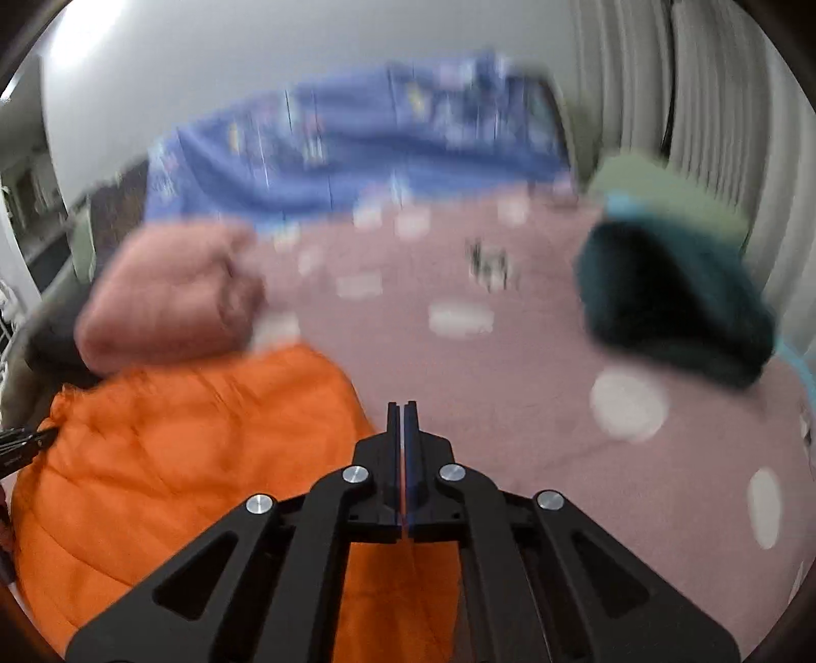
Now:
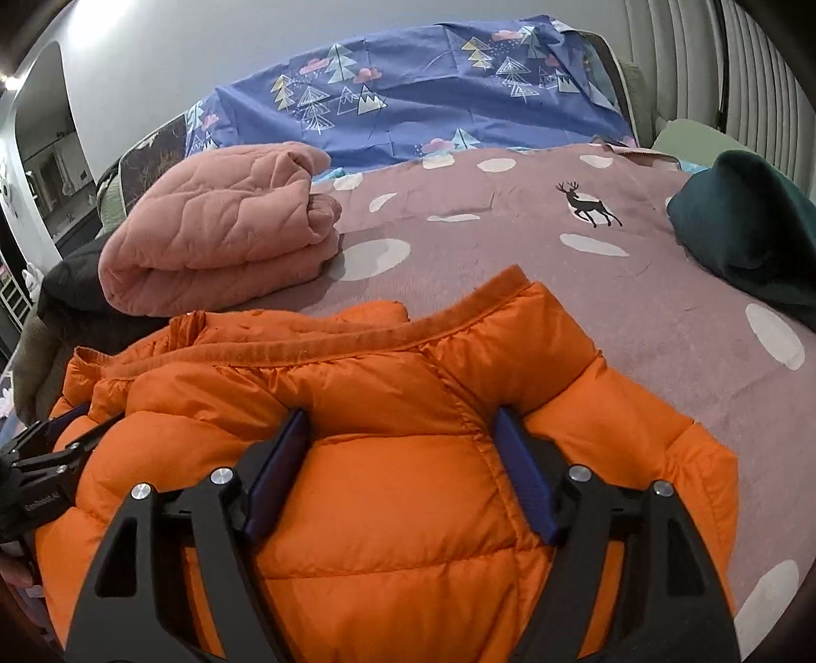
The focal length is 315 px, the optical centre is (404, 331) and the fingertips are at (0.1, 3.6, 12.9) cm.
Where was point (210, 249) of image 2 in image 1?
[153, 331]
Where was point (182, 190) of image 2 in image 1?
[133, 279]
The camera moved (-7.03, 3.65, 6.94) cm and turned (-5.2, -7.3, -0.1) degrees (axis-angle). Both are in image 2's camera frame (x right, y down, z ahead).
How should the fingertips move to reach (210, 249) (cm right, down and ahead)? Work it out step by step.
Match in image 1: (153, 331)
Lens distortion: too large to triangulate
Depth ≈ 18.8 cm
Right of the camera ≈ -13.8 cm
Down from the camera ≈ -5.8 cm
Offset = (right, down, depth) − fingertips = (-13.8, -5.8, 18.8) − (0.1, 3.6, 12.9) = (-13.9, -9.4, 5.9) cm
If I closed now, would that point be between the fingertips? no
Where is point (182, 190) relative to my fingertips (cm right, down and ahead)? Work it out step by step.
Match in image 1: (133, 279)
Lens distortion: too large to triangulate
Depth ≈ 18.4 cm
Right of the camera ≈ -17.5 cm
Down from the camera ≈ -11.1 cm
Offset = (right, down, depth) − fingertips = (-17.5, -11.1, 18.4) − (0.1, 3.6, 12.9) = (-17.6, -14.7, 5.5) cm
If I closed now, would that point be between the fingertips? no
